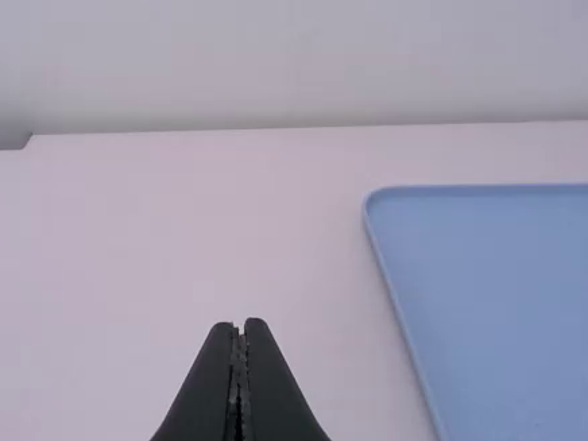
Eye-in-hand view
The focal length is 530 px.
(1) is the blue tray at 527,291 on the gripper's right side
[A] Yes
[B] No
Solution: A
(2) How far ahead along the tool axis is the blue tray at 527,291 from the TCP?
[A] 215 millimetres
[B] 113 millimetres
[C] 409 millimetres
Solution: A
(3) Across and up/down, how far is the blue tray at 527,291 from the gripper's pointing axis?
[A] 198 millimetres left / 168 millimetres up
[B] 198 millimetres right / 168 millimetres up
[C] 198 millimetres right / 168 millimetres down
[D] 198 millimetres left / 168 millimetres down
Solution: C
